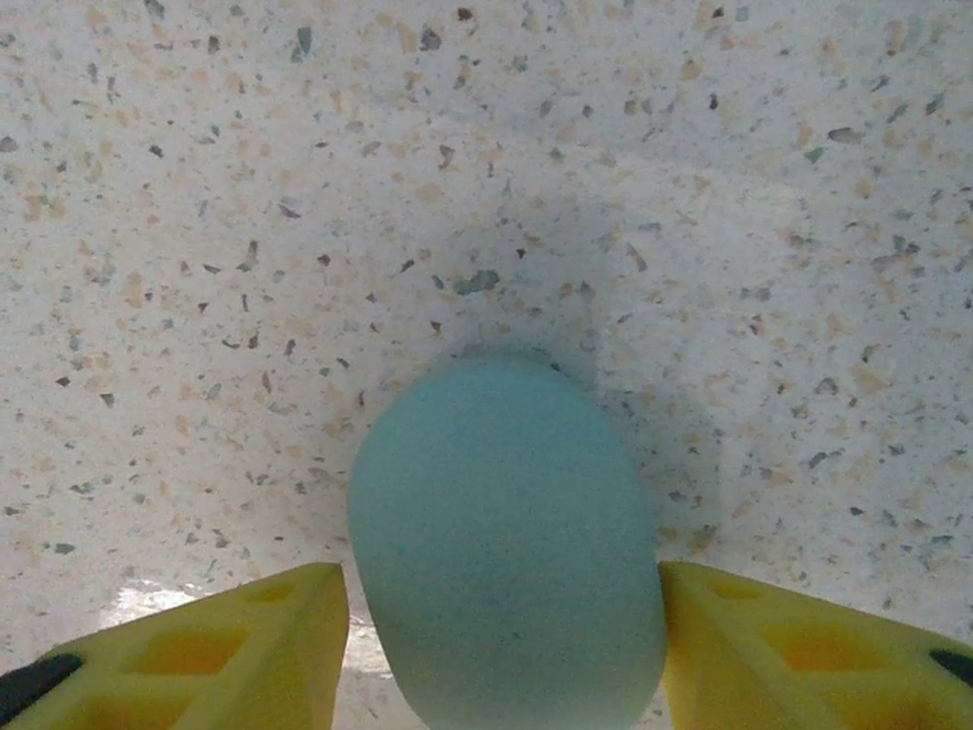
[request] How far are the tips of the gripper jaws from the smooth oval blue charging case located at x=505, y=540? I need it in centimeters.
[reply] around 2 centimeters
